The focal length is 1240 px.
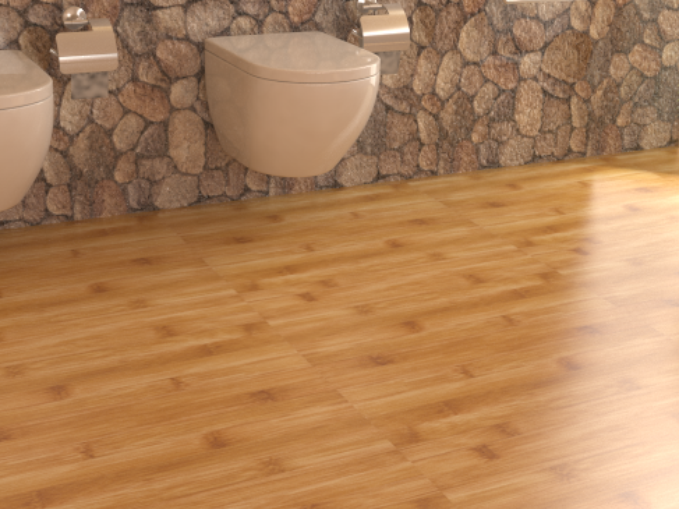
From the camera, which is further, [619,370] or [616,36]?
[616,36]

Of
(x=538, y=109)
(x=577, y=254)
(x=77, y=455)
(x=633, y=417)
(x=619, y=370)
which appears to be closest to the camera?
(x=77, y=455)

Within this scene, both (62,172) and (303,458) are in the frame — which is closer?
(303,458)

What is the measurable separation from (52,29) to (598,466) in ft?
6.20

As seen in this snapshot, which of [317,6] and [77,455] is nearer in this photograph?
[77,455]

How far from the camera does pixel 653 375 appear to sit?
2701 millimetres

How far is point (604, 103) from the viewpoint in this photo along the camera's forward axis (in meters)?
4.23

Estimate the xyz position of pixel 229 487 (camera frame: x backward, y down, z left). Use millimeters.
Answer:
(-2248, 420, 198)

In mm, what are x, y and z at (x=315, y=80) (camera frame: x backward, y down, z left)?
(-3156, -446, 60)

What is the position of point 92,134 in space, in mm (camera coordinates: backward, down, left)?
(-3472, -335, 687)

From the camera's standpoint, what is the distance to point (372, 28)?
3.58m

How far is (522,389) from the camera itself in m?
2.63

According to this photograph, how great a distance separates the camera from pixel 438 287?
315 centimetres

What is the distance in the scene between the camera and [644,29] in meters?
4.20

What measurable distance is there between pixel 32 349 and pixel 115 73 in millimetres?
980

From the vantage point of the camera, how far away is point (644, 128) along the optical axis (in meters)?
4.34

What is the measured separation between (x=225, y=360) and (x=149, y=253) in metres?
0.70

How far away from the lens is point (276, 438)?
2.42 meters

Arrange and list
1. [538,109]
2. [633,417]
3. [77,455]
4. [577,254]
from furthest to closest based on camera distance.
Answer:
1. [538,109]
2. [577,254]
3. [633,417]
4. [77,455]

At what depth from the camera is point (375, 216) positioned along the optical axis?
3659 millimetres

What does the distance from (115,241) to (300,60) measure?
2.35 feet

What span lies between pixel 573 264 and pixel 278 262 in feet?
2.62

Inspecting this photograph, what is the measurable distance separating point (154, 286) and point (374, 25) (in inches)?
41.1
